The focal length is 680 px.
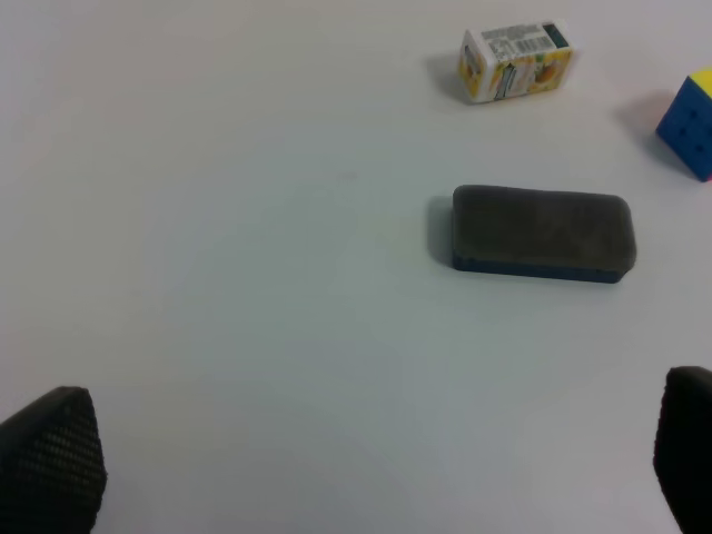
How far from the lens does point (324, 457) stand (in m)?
0.36

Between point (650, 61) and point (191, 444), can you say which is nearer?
point (191, 444)

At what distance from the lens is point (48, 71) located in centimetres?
51.0

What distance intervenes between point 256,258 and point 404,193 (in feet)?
0.37

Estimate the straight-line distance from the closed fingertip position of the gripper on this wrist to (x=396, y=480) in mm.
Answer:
253

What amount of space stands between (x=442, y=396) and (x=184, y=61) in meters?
0.32

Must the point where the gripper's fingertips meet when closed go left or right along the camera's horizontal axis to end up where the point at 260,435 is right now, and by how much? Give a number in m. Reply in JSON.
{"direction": "left", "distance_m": 0.057}

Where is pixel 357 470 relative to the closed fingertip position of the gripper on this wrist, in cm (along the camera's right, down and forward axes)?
(-0.4, 7.9, 24.0)

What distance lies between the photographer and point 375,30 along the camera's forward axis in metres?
0.56

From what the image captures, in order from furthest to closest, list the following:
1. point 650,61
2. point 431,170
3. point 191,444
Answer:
point 650,61 > point 431,170 > point 191,444

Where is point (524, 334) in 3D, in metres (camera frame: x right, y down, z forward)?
(0.100, 0.040, 0.411)

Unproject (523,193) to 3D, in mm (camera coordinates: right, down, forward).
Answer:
(107, -49, 444)

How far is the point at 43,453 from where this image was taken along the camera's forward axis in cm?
10.1

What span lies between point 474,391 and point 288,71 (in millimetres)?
286

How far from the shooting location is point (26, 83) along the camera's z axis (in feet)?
1.65

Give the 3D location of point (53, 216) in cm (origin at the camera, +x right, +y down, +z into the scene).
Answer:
(-19.6, -3.3, 44.0)

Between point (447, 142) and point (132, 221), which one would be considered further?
point (447, 142)

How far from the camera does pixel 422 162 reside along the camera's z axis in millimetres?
482

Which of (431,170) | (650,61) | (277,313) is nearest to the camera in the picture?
(277,313)

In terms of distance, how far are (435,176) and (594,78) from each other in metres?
0.17

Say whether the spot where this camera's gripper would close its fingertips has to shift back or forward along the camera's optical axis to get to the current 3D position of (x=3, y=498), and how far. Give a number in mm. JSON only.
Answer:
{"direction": "back", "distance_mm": 28}

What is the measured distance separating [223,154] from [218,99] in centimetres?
5.4

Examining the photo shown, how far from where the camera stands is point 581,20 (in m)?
0.57

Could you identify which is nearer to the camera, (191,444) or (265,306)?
(191,444)

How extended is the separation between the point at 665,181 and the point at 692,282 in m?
0.08

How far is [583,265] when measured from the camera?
41.8cm

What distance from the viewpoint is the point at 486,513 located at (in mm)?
352
